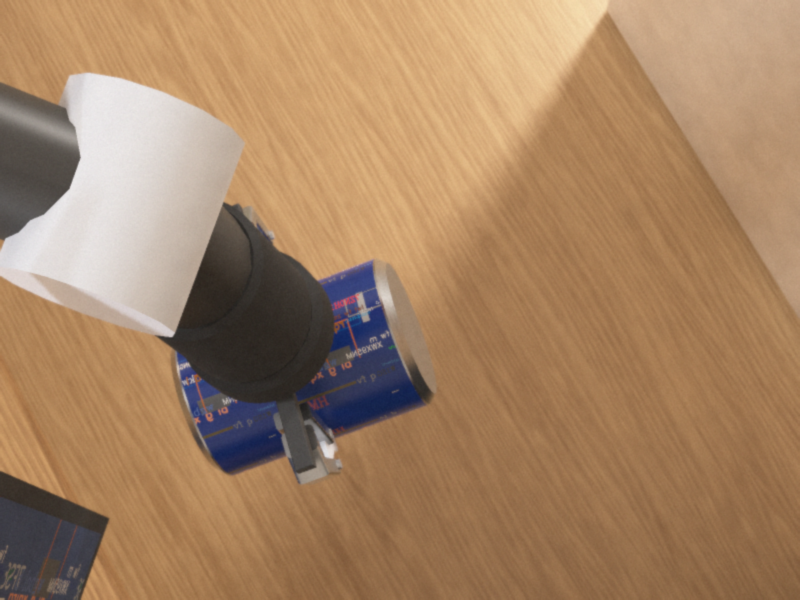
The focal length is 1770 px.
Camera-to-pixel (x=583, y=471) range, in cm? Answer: 183 centimeters
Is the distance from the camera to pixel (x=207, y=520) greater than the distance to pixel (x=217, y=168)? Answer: yes
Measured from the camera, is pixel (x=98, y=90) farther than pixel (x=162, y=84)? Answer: no
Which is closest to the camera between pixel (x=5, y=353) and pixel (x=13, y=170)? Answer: pixel (x=13, y=170)
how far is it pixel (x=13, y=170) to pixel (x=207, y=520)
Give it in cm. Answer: 125 centimeters
